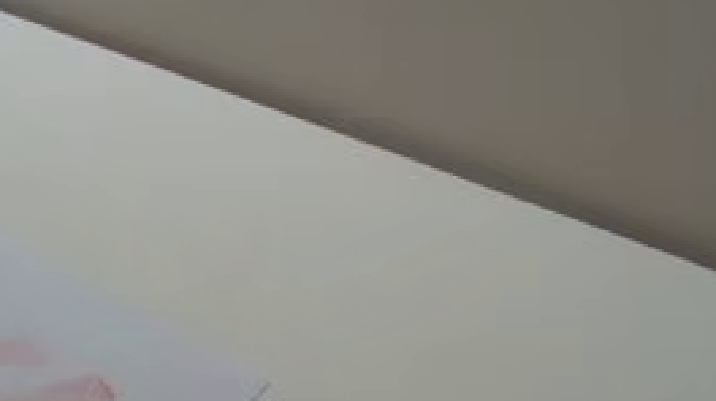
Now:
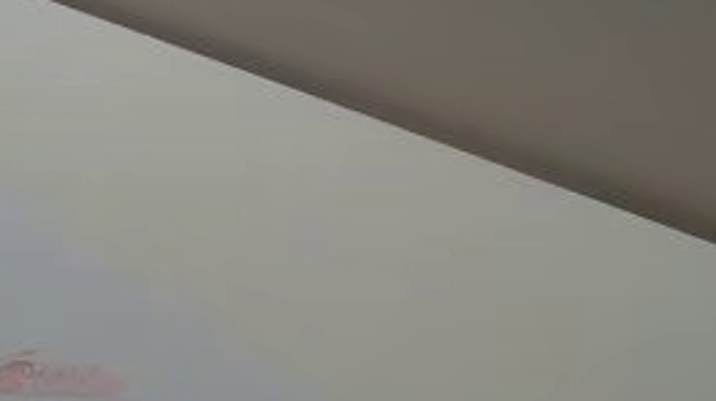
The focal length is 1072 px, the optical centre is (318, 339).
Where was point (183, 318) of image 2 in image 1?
[108, 296]
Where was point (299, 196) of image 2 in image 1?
[212, 190]
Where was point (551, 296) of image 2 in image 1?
[440, 275]
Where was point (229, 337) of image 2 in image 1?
[151, 312]
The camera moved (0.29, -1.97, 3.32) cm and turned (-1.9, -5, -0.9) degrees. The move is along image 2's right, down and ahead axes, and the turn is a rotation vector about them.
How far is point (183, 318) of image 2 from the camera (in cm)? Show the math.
Match in image 1: (108, 296)
Lens distortion: small
Corrected for the turn = (108, 296) rotated by (1.9, 5, 0.9) degrees = (204, 259)
Parallax in y = 259 - 318 = -59 px
Pixels from centre = 259 - 339 = -80 px
Depth = (focal length * move down - pixels from centre * move ahead) / parallax = (1072 * (-1.97) - (-80) * 3.32) / (-59) = (-2111.84 - (-265.6)) / (-59) = -1846.24 / (-59) = 31.3 cm
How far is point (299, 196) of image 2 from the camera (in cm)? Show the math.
Match in image 1: (212, 190)
Lens distortion: small
Corrected for the turn = (212, 190) rotated by (1.9, 5, 0.9) degrees = (308, 153)
Parallax in y = 153 - 196 = -43 px
Pixels from centre = 153 - 339 = -186 px
Depth = (focal length * move down - pixels from centre * move ahead) / parallax = (1072 * (-1.97) - (-186) * 3.32) / (-43) = (-2111.84 - (-617.52)) / (-43) = -1494.32 / (-43) = 34.8 cm
